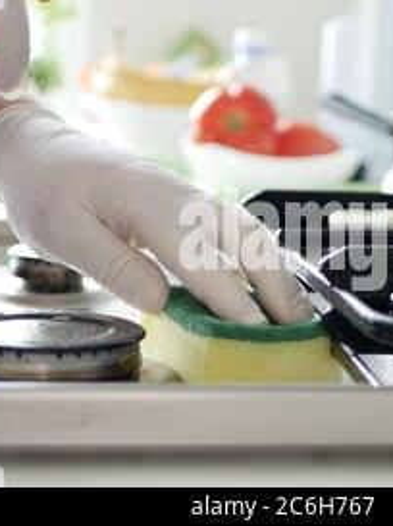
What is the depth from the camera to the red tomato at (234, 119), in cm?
178.0
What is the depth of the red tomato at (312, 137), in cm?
178.5
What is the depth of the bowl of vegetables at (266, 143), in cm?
174.3
